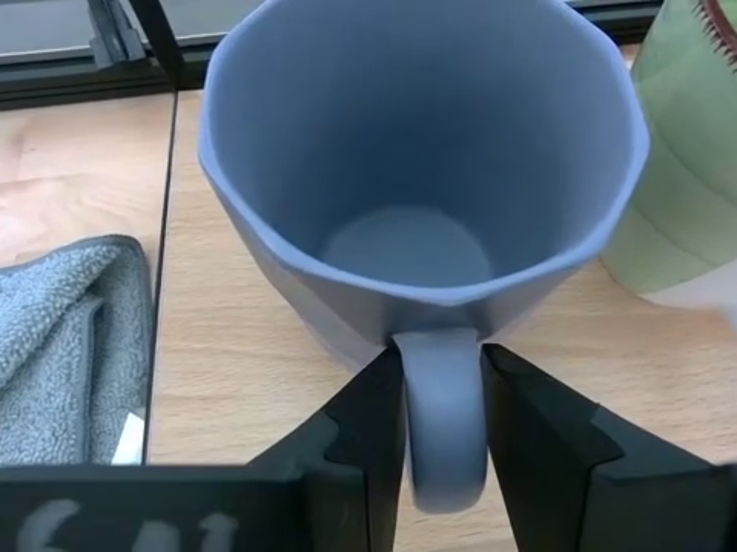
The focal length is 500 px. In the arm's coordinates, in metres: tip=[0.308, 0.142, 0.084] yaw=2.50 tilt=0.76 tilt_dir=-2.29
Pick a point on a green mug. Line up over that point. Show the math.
Green mug: at (736, 169)
Spot straight below the gripper: (441, 367)
Error right in the picture ≈ 0.063 m
Error up in the picture ≈ 0.039 m
Picture right, in the arm's axes = (cos(yaw), sin(yaw)) = (cos(2.50), sin(2.50)) = (-0.801, 0.598)
Picture up, in the arm's axes = (-sin(yaw), cos(yaw)) = (-0.598, -0.801)
Move = error right × picture right + error up × picture up = 0.063 × (-0.801, 0.598) + 0.039 × (-0.598, -0.801) = (-0.074, 0.006) m
New position = tip + move = (0.308, 0.142) + (-0.074, 0.006) = (0.234, 0.148) m
Length of the move = √((-0.074)² + 0.006²) = 0.074 m
Lined up before moving (within 0.02 m)? 0.074 ≥ 0.02, so no
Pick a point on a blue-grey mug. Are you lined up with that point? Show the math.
Blue-grey mug: at (413, 183)
Spot straight below the gripper: (441, 367)
Error right in the picture ≈ -0.003 m
Error up in the picture ≈ 0.070 m
Picture right, in the arm's axes = (cos(yaw), sin(yaw)) = (cos(2.50), sin(2.50)) = (-0.801, 0.598)
Picture up, in the arm's axes = (-sin(yaw), cos(yaw)) = (-0.598, -0.801)
Move = error right × picture right + error up × picture up = -0.003 × (-0.801, 0.598) + 0.070 × (-0.598, -0.801) = (-0.039, -0.058) m
New position = tip + move = (0.308, 0.142) + (-0.039, -0.058) = (0.269, 0.084) m
Length of the move = √((-0.039)² + (-0.058)²) = 0.070 m
Lined up (within 0.02 m)? 0.070 ≥ 0.02, so no
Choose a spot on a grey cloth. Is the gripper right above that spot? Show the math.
Grey cloth: at (13, 361)
Spot straight below the gripper: (441, 367)
Error right in the picture ≈ -0.153 m
Error up in the picture ≈ 0.021 m
Picture right, in the arm's axes = (cos(yaw), sin(yaw)) = (cos(2.50), sin(2.50)) = (-0.801, 0.598)
Picture up, in the arm's axes = (-sin(yaw), cos(yaw)) = (-0.598, -0.801)
Move = error right × picture right + error up × picture up = -0.153 × (-0.801, 0.598) + 0.021 × (-0.598, -0.801) = (0.110, -0.108) m
New position = tip + move = (0.308, 0.142) + (0.110, -0.108) = (0.418, 0.034) m
Length of the move = √(0.110² + (-0.108)²) = 0.154 m
Lined up (within 0.02 m)? 0.154 ≥ 0.02, so no
